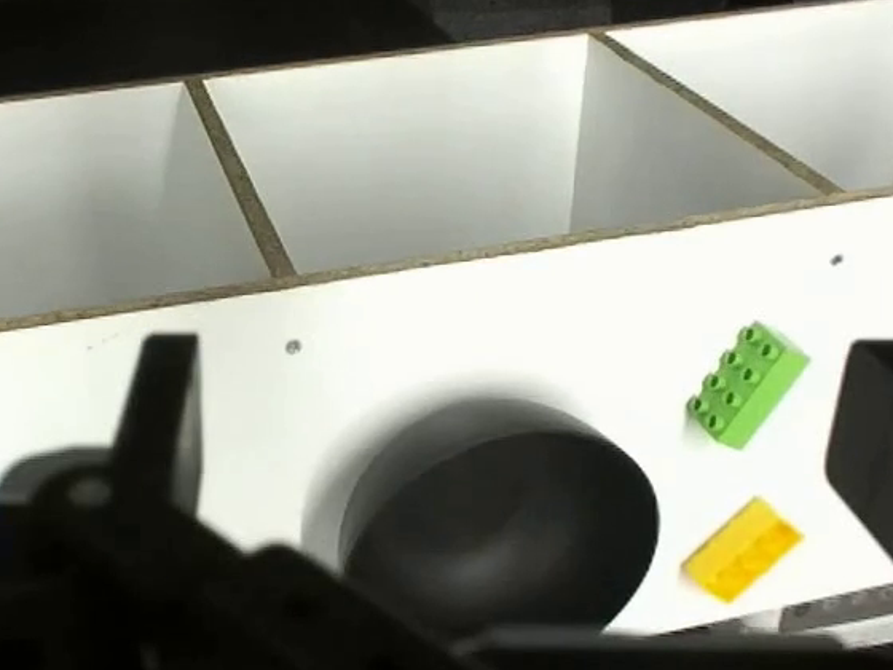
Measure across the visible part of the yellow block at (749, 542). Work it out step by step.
Physical size ~ 6.6 cm
Edge pixels: (703, 586), (779, 516)
Size in pixels = sqrt((779 - 703)**2 + (586 - 516)**2) = 103 px
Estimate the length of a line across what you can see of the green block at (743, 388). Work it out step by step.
Physical size ~ 6.9 cm
Edge pixels: (710, 433), (782, 336)
Size in pixels = sqrt((782 - 710)**2 + (433 - 336)**2) = 121 px
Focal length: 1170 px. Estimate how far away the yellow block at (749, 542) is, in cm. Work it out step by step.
Depth = focal length * physical size / size in pixels = 1170 * 6.6 / 103 = 75.0 cm
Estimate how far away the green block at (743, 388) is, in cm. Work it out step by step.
Depth = focal length * physical size / size in pixels = 1170 * 6.9 / 121 = 66.7 cm
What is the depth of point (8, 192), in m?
0.842
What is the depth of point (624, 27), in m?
0.928
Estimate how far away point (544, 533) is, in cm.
64.0
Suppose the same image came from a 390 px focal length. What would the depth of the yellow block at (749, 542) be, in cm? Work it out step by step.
Depth = focal length * physical size / size in pixels = 390 * 6.6 / 103 = 25.0 cm
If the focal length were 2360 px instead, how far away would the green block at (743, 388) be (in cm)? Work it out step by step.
Depth = focal length * physical size / size in pixels = 2360 * 6.9 / 121 = 134.6 cm
